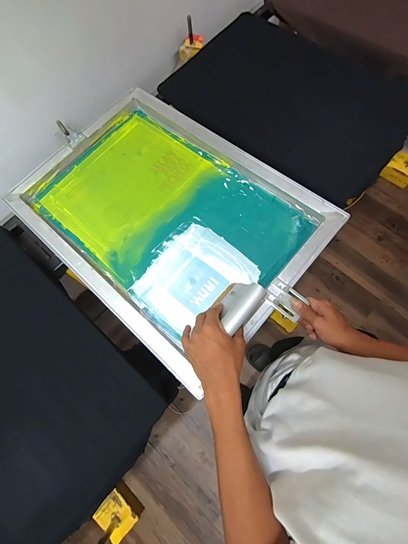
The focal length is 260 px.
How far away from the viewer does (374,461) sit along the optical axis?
19.5 centimetres

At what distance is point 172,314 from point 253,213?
285 mm

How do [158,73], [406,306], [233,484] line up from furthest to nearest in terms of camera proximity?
[406,306] > [158,73] > [233,484]

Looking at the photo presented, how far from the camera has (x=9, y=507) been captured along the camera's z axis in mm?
476

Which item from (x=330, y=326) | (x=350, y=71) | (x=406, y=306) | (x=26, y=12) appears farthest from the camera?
(x=406, y=306)

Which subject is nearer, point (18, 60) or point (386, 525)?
point (386, 525)

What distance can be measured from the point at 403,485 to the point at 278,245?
1.424ft

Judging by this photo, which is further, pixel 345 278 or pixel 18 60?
pixel 345 278

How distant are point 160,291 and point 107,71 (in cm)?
71.7

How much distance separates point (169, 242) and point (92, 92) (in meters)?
0.570

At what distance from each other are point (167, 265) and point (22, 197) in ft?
1.369

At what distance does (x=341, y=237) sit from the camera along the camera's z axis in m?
1.468

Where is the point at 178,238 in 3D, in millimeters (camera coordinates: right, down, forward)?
(-59, -75, 587)

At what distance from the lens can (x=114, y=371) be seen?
579mm

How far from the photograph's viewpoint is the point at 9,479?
0.482 m

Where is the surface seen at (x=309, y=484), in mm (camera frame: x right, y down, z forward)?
(98, 197, 242)

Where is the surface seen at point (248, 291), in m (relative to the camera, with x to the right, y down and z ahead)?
(0.073, 0.032, 0.427)

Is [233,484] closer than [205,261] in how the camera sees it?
Yes

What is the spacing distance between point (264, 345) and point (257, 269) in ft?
2.867

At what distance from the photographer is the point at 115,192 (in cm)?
64.6

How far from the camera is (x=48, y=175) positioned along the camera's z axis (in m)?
0.664

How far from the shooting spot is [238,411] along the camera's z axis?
0.342m

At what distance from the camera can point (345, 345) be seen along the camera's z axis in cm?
41.5
